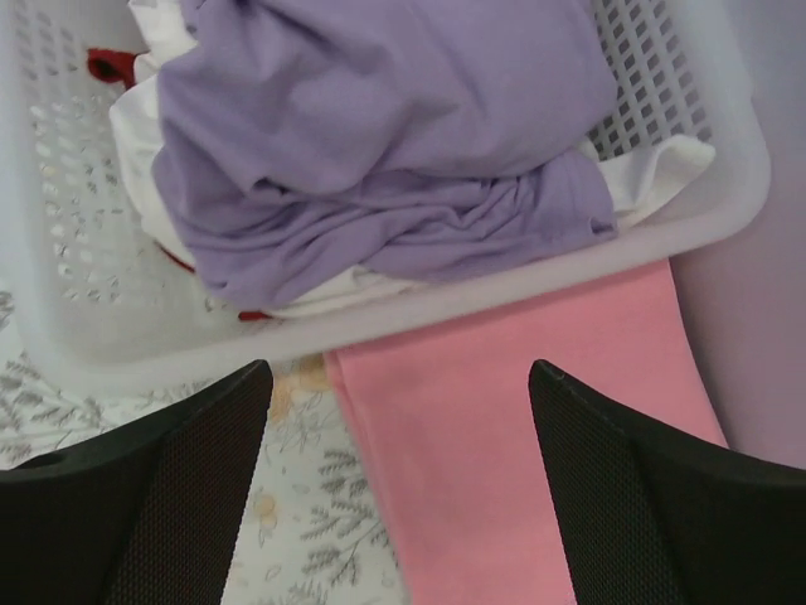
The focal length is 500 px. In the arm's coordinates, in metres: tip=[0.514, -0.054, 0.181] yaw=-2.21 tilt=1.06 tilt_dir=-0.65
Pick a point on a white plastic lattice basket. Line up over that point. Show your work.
White plastic lattice basket: pixel (113, 320)
Where the gripper would land: (396, 386)
Gap right in the image ≈ -0.139 m
Gap up in the image ≈ 0.029 m
Image right, in the arm's axes = (cos(yaw), sin(yaw)) = (cos(-2.21), sin(-2.21)) = (-0.597, -0.803)
Image up, in the arm's axes = (-sin(yaw), cos(yaw)) = (0.803, -0.597)
Move = gap right × image right + gap up × image up = -0.139 × (-0.597, -0.803) + 0.029 × (0.803, -0.597) = (0.106, 0.094) m
Target = tip + move = (0.514, -0.054) + (0.106, 0.094) = (0.620, 0.040) m
Length of the move = √(0.106² + 0.094²) = 0.142 m
Already lined up (within 0.02 m)? 0.142 ≥ 0.02, so no
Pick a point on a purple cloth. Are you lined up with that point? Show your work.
Purple cloth: pixel (348, 132)
Where the gripper would land: (396, 386)
Gap right in the image ≈ -0.021 m
Gap up in the image ≈ 0.099 m
Image right, in the arm's axes = (cos(yaw), sin(yaw)) = (cos(-2.21), sin(-2.21)) = (-0.597, -0.803)
Image up, in the arm's axes = (-sin(yaw), cos(yaw)) = (0.803, -0.597)
Move = gap right × image right + gap up × image up = -0.021 × (-0.597, -0.803) + 0.099 × (0.803, -0.597) = (0.092, -0.042) m
Target = tip + move = (0.514, -0.054) + (0.092, -0.042) = (0.606, -0.096) m
Length of the move = √(0.092² + (-0.042)²) = 0.101 m
Lined up (within 0.02 m)? 0.101 ≥ 0.02, so no
